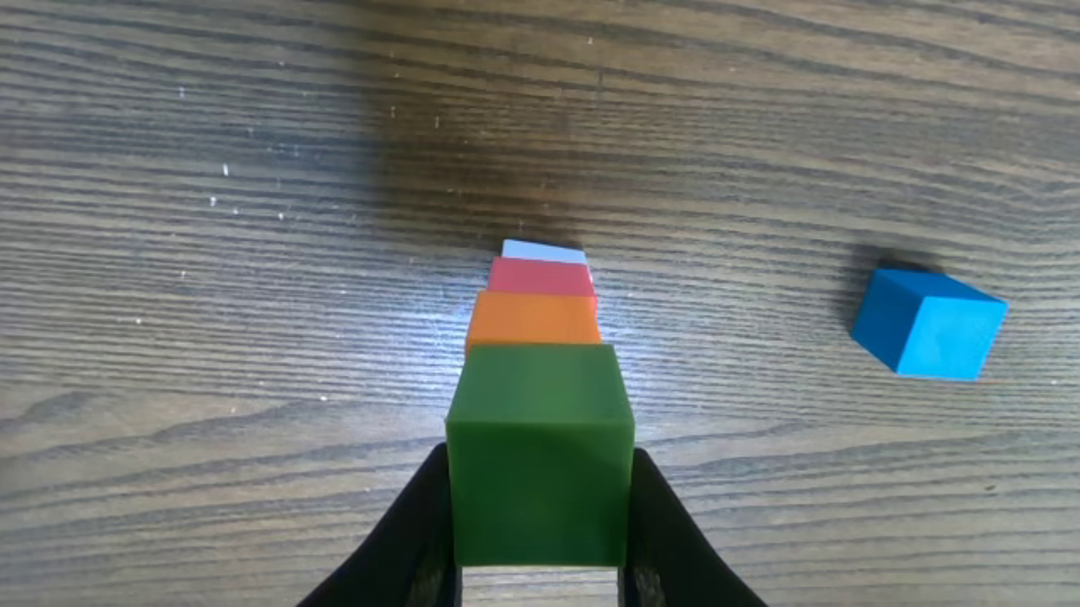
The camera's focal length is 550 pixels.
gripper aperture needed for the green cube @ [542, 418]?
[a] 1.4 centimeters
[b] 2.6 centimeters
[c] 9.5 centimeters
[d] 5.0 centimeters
b
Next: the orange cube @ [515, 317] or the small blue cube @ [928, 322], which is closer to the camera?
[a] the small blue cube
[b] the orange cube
b
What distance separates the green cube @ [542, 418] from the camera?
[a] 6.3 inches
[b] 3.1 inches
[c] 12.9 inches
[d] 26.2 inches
b
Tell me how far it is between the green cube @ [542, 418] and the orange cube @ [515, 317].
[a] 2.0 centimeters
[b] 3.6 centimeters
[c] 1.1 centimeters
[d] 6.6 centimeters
b
